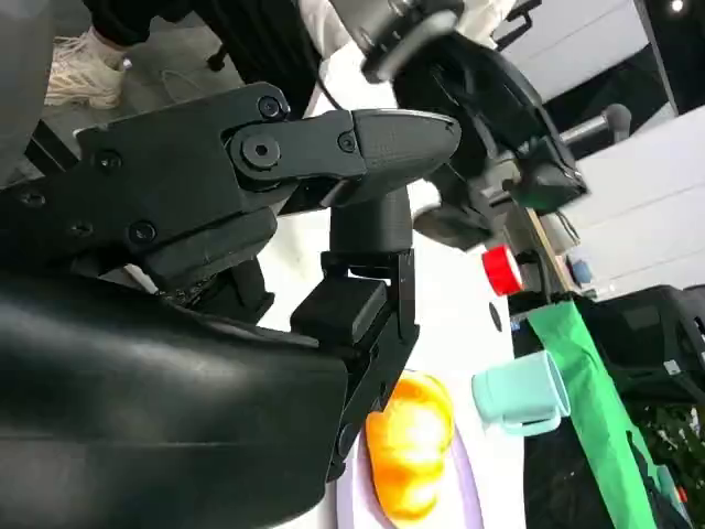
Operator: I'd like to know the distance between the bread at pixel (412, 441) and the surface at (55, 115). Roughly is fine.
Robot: About 991 millimetres.
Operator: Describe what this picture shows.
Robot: A black robot gripper reaches over a white table, seen from a camera on its wrist. On the table are a golden-orange bread-like item on a pale purple dish, a light teal mug and a red and white round object. Another dark robot arm is at the top, and a person's leg and light-coloured shoe can be seen at the upper left.
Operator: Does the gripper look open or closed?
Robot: The gripper's fingers look closed or nearly closed.
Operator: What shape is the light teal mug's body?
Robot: Roughly a cylinder
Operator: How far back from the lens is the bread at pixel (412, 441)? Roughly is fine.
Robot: It's 304 millimetres away.
